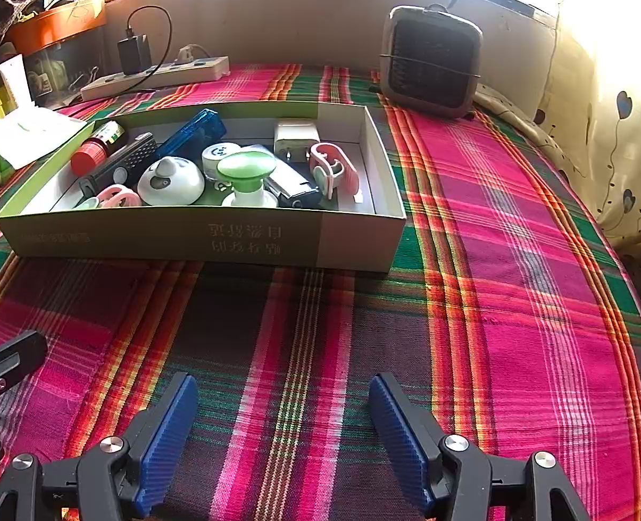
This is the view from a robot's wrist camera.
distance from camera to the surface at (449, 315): 15.0cm.
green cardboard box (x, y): (197, 237)
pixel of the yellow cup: Not in frame.
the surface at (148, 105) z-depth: 33.6cm.
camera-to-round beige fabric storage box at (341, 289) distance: Not in view.
